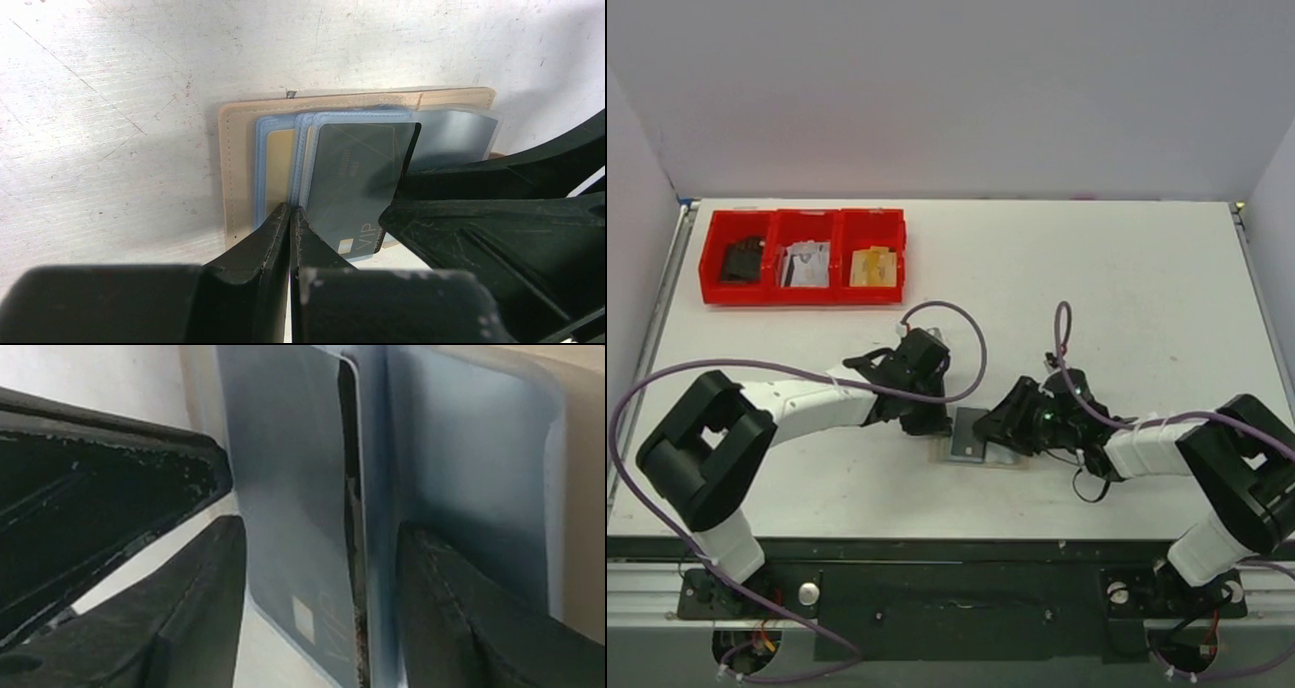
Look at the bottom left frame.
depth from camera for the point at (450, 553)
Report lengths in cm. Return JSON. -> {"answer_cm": 11.9}
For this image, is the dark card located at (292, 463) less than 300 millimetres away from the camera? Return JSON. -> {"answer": true}
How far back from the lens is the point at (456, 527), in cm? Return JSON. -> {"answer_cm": 13.5}
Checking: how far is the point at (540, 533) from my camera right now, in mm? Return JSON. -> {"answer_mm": 118}
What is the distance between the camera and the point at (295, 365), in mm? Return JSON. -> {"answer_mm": 147}
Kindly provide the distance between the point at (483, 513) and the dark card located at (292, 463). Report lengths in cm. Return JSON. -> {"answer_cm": 5.1}
